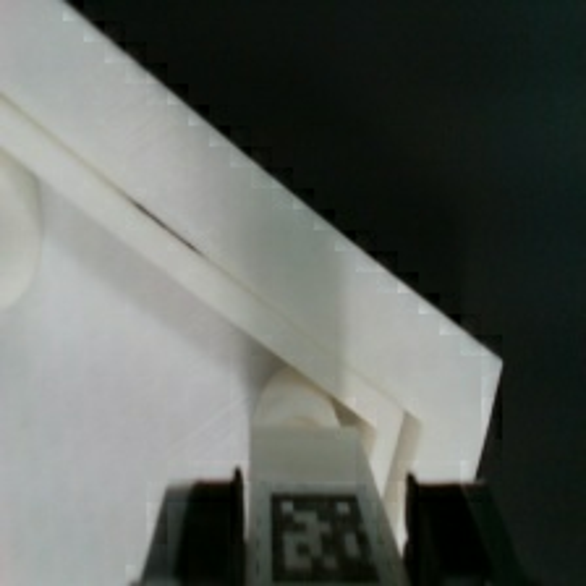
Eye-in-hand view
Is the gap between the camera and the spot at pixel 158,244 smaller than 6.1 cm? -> no
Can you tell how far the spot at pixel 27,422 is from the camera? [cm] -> around 14.7 cm
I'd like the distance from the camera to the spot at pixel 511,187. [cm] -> around 15.6 cm
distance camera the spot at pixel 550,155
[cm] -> around 15.6 cm
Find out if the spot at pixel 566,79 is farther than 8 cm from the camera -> yes
